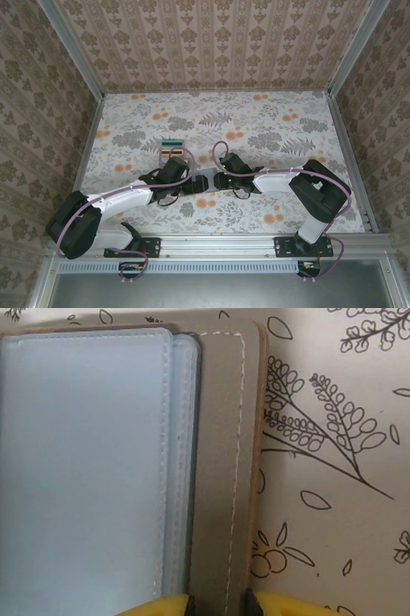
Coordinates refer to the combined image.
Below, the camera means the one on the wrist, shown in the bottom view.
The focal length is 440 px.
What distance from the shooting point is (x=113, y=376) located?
0.321 feet

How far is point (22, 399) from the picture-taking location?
11.2 cm

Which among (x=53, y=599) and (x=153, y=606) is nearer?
(x=153, y=606)

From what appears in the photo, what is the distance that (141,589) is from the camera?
0.10m

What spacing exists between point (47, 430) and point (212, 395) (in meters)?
0.04

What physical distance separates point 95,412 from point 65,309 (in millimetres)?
38

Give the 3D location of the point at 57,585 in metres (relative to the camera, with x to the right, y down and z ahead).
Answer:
(-0.036, 0.030, 0.107)

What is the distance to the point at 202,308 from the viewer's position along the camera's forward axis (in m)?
0.10

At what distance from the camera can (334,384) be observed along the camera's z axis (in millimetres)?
86

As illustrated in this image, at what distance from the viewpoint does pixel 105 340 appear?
0.10 meters

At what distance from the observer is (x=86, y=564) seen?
10.3 cm

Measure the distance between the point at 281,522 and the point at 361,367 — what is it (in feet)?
0.12

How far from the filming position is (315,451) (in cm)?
8.8

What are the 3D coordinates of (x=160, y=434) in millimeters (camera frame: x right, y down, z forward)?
(-10, -6, 94)

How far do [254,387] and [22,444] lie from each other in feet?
0.20

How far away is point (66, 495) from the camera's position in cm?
10.6

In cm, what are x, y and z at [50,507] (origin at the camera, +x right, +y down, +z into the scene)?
(-3.8, 1.1, 10.8)

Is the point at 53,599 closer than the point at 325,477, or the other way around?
the point at 325,477

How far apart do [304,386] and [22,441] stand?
0.07m

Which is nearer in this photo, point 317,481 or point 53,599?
point 317,481

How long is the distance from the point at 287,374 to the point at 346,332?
14 millimetres
